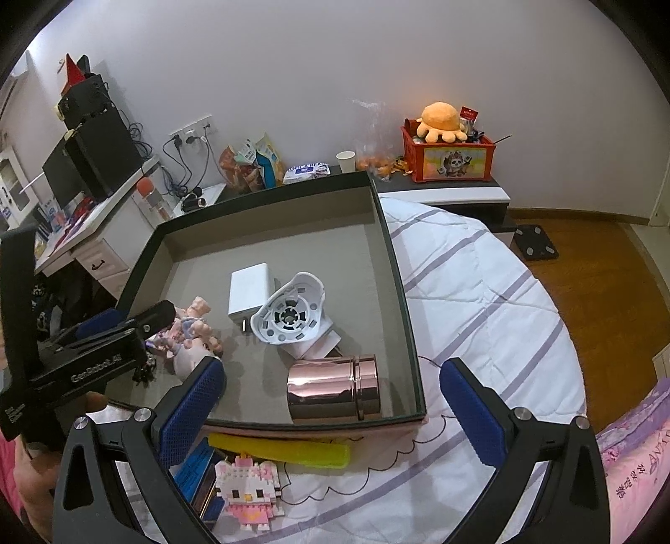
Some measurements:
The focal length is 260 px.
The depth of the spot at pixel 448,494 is 11.2 centimeters.
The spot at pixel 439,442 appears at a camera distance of 13.7 centimeters.
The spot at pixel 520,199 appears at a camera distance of 109.1 centimeters.
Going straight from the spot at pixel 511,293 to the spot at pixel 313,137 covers 100.6 centimeters.
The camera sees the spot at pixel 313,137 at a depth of 94.2 centimeters.
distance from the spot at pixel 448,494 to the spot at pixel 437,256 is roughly 20.2 centimeters
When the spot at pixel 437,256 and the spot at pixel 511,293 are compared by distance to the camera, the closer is the spot at pixel 511,293.
